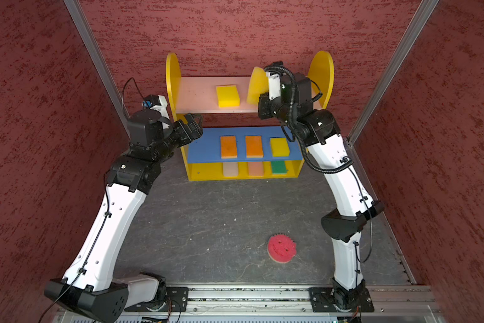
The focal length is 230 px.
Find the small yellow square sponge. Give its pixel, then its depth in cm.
(280, 148), 96.2 cm
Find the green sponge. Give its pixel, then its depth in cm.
(278, 166), 107.9 cm
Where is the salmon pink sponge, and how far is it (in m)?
(255, 168), 1.059 m
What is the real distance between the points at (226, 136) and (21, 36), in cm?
71.0
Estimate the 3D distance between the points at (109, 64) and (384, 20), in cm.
108.4
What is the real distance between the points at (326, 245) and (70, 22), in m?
1.230
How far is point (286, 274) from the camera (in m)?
0.806
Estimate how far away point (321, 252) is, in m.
0.870
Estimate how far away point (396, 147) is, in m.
0.941
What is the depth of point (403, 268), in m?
0.843
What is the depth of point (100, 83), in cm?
97.7
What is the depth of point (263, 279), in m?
0.798
